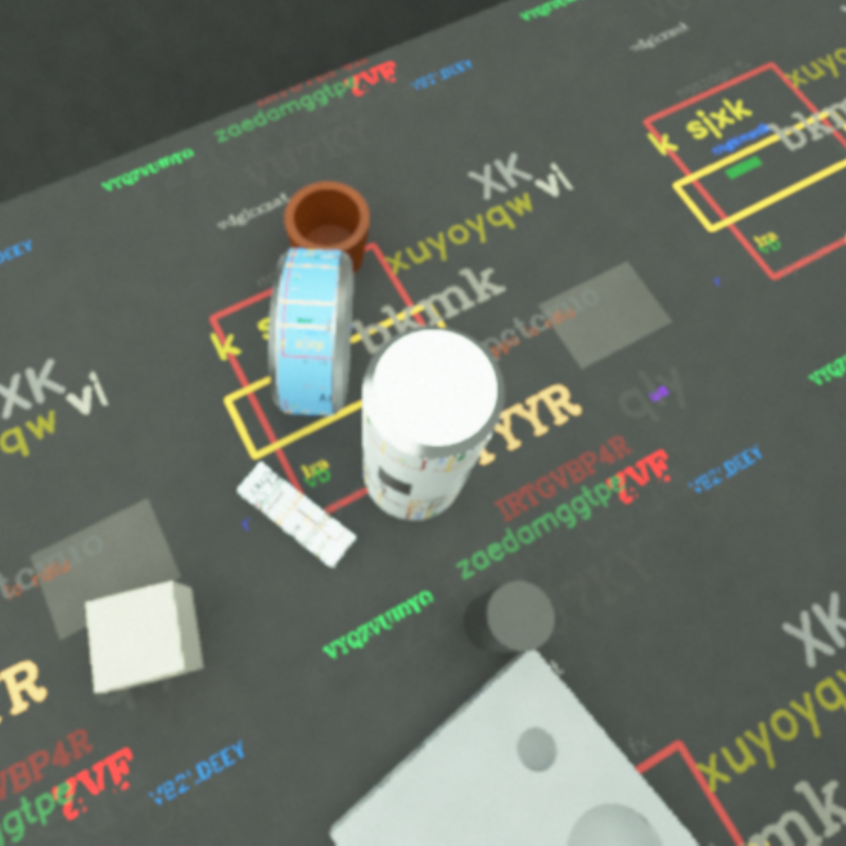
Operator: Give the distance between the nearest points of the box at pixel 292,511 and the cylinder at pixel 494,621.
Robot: 67mm
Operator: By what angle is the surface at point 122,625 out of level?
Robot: 0°
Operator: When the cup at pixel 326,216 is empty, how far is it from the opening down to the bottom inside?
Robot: 33mm
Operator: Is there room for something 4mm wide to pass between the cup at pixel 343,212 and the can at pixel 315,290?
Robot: yes
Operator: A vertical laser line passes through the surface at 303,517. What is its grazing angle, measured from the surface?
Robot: 90°
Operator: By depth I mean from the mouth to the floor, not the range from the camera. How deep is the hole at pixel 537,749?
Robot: 11mm
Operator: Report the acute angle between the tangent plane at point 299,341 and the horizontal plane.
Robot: 31°
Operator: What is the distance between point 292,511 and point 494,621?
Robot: 125mm
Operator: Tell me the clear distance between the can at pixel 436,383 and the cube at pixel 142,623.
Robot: 104mm
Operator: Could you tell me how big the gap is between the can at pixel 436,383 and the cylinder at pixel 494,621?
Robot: 46mm
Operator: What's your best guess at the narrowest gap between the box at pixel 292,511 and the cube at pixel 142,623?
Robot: 52mm
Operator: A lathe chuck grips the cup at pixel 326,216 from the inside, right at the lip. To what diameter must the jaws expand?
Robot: 38mm
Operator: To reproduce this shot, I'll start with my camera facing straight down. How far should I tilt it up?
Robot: 18°
